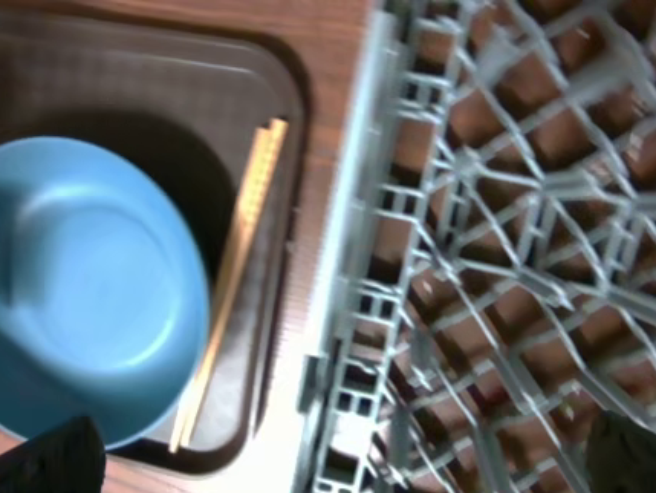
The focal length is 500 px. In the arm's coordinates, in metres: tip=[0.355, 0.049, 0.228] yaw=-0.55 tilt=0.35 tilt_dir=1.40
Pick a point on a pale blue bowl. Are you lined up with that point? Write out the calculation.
Pale blue bowl: pixel (60, 244)
Going straight down, the gripper lands at: (383, 292)
Offset right in the picture ≈ -0.233 m
Offset up in the picture ≈ 0.027 m
Picture right, in the arm's axes = (cos(yaw), sin(yaw)) = (cos(-0.55), sin(-0.55)) = (0.853, -0.523)
Picture up, in the arm's axes = (-sin(yaw), cos(yaw)) = (0.523, 0.853)
Move = offset right × picture right + offset up × picture up = -0.233 × (0.853, -0.523) + 0.027 × (0.523, 0.853) = (-0.185, 0.145) m
New position = tip + move = (0.355, 0.049) + (-0.185, 0.145) = (0.170, 0.194) m
Distance to move = √((-0.185)² + 0.145²) = 0.235 m
Lined up (within 0.02 m)? 0.235 ≥ 0.02, so no
